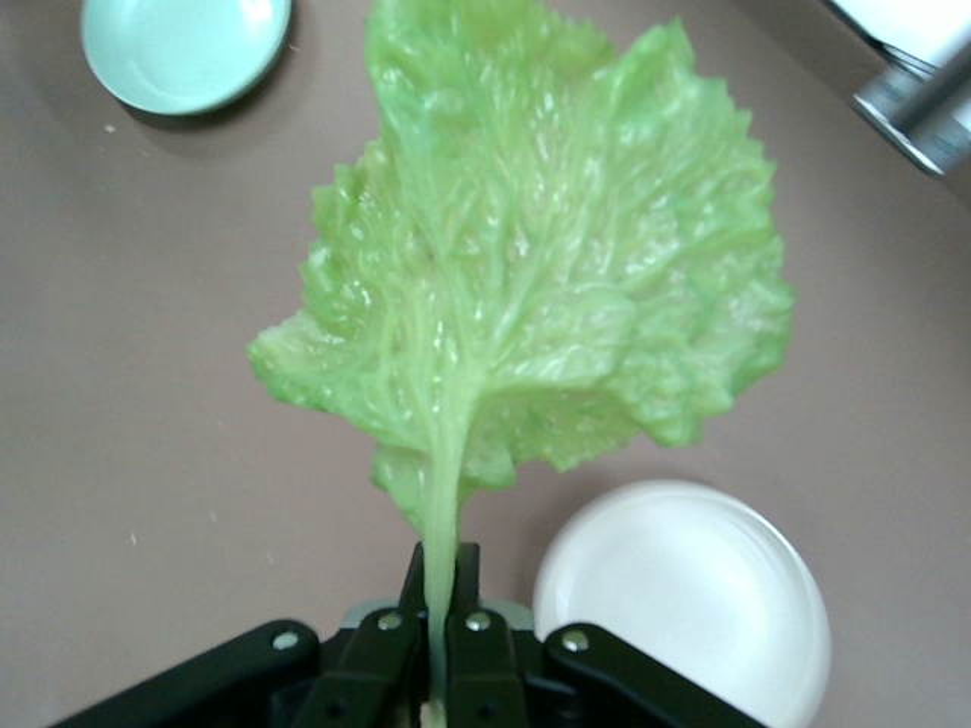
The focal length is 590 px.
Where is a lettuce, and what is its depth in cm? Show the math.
Location: (540, 269)
Opposite edges: (312, 408), (705, 79)
Apparent size = √((705 − 312)² + (408 − 79)²) = 513 px
True size ≈ 11.3 cm
Depth = focal length × true size / apparent size = 590 × 11.3 / 513 = 13.0 cm
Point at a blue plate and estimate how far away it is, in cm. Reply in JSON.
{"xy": [173, 56], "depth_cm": 54.3}
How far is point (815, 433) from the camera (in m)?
0.442
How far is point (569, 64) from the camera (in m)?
0.122
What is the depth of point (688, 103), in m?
0.122
